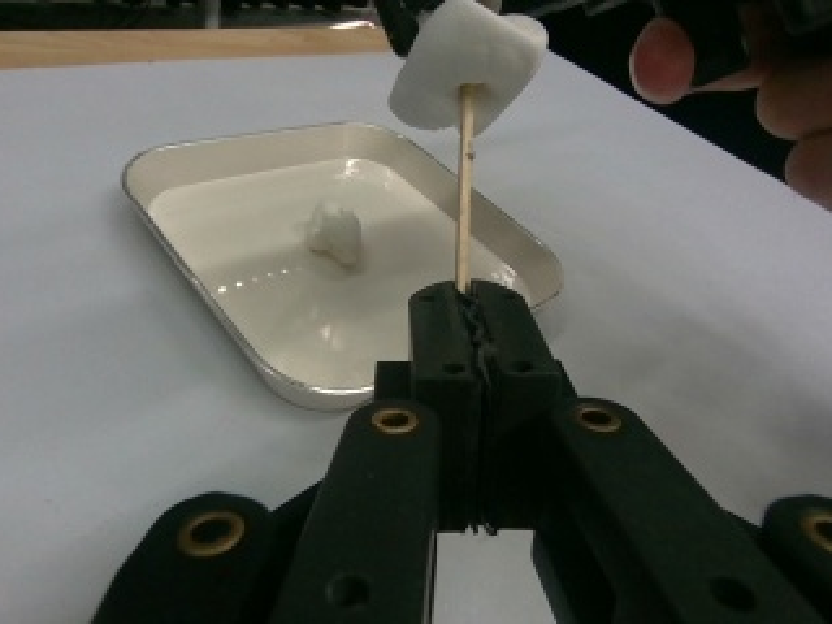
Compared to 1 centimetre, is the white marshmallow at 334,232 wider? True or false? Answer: True.
